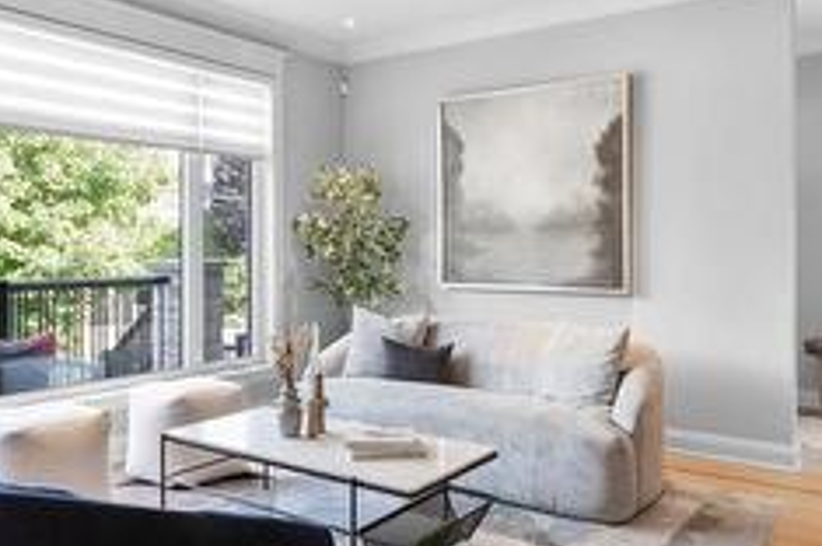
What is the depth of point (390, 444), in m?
2.904
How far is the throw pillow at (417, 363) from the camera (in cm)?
420.5
